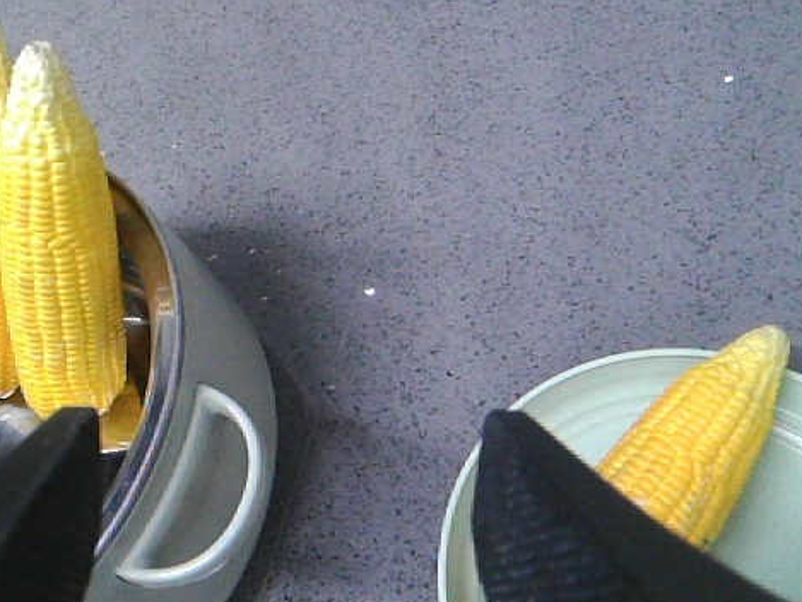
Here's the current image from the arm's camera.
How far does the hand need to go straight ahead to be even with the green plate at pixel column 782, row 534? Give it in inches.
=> 6.9 inches
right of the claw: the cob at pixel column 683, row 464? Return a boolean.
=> true
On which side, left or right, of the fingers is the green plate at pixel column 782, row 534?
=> right
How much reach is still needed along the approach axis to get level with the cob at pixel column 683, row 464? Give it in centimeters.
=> 16.8 centimeters
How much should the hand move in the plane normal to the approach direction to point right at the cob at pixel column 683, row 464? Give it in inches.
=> right 5.8 inches, then down 4.5 inches
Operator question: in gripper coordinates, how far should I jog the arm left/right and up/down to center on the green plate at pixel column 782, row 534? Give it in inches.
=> right 7.8 inches, then down 6.1 inches
